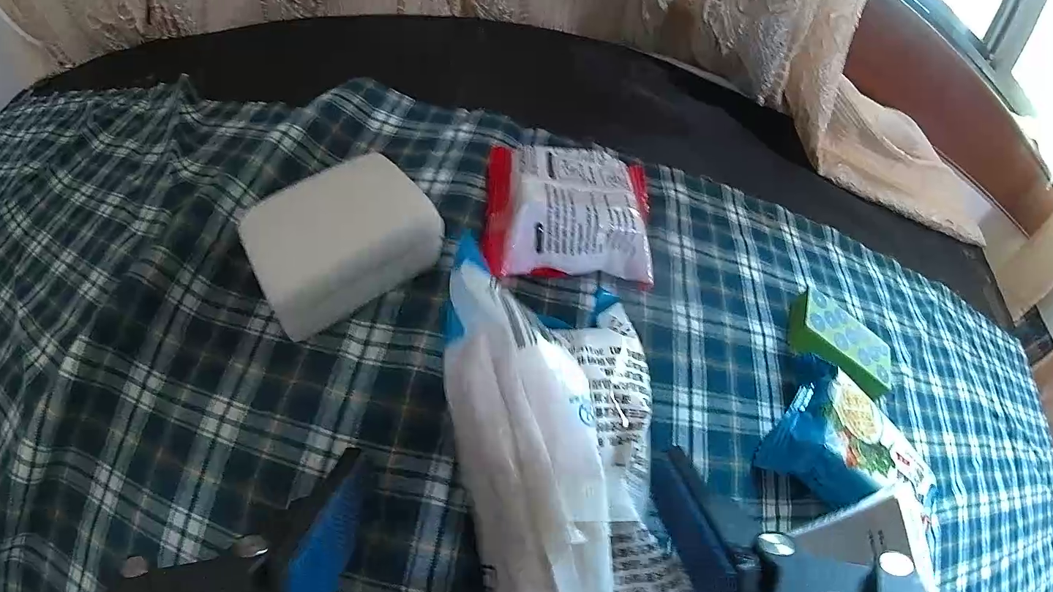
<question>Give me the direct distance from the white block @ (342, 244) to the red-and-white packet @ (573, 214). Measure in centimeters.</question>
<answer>about 7.9 cm</answer>
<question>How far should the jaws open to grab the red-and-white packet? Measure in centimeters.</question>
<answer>about 6.1 cm</answer>
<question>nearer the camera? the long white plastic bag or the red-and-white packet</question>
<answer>the long white plastic bag</answer>
